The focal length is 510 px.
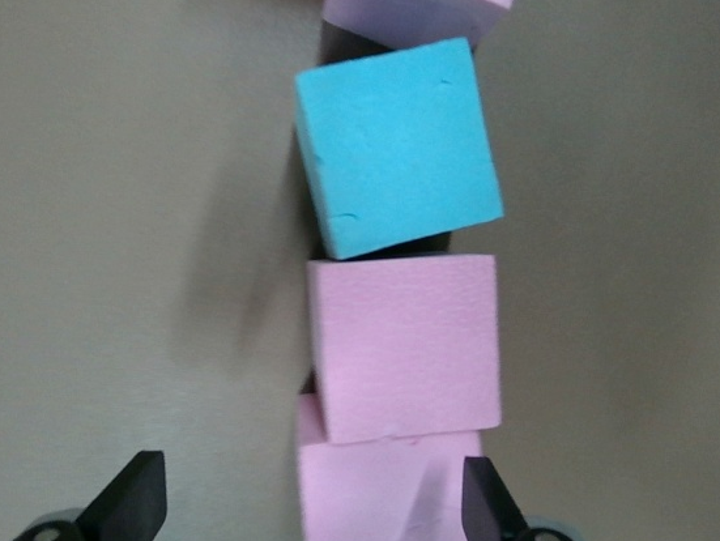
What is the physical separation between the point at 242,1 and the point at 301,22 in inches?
1.02

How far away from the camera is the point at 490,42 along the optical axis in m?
0.231

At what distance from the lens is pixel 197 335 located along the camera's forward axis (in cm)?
22.0

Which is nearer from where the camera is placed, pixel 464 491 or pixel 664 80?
pixel 464 491

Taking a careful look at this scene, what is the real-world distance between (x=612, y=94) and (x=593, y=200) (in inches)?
1.94

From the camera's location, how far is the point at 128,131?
212 millimetres

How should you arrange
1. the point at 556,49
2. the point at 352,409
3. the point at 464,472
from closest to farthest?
the point at 464,472, the point at 352,409, the point at 556,49

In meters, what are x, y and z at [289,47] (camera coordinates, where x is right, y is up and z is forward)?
(-0.030, 0.095, 0.220)

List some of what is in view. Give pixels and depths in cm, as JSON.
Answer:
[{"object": "pink blocks", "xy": [404, 346], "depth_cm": 16.7}]

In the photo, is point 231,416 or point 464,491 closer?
point 464,491

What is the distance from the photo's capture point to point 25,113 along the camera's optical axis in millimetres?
206

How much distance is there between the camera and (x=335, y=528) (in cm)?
17.0

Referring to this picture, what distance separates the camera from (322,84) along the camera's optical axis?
165 mm

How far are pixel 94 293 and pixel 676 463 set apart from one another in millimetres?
289

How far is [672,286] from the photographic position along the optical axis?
0.248m

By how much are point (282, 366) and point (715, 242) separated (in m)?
0.217

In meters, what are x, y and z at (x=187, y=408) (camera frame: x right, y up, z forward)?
(-0.077, -0.061, 0.220)

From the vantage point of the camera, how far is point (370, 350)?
6.52 inches
